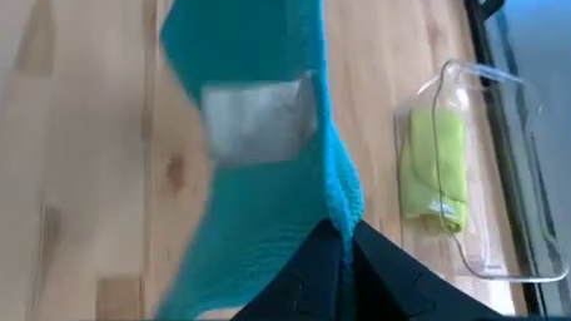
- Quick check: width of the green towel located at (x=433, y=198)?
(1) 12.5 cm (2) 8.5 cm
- 2
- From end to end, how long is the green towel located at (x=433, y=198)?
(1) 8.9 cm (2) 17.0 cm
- 2
